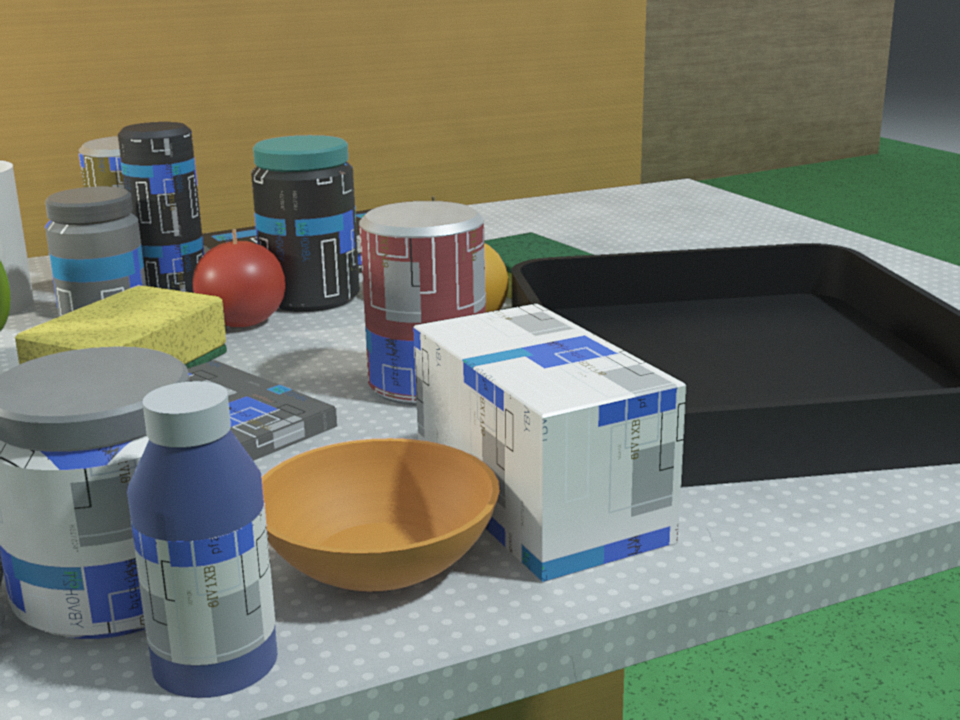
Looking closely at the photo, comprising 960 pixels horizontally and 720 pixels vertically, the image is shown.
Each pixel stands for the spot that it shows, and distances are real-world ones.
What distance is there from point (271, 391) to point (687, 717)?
1.303m

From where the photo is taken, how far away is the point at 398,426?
2.207 ft

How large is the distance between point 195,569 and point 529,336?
218 millimetres

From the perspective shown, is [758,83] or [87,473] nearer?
[87,473]

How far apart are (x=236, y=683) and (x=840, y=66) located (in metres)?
5.746

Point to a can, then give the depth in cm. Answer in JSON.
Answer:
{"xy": [164, 200], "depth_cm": 85.3}

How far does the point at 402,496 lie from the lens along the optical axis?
0.563 metres

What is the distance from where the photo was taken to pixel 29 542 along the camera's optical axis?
45.8 cm

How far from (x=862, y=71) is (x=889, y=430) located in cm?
560.0

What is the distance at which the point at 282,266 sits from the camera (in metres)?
0.857

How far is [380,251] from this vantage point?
0.670m

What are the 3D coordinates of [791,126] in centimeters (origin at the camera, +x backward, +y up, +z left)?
(-561.7, 112.6, -150.2)

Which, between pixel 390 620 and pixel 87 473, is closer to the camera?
pixel 87 473

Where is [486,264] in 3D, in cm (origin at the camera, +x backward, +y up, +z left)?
(-79.8, 6.5, -0.4)

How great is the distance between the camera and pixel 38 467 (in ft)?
1.458

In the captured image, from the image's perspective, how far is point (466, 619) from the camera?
0.486m

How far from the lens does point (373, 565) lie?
47.2 centimetres
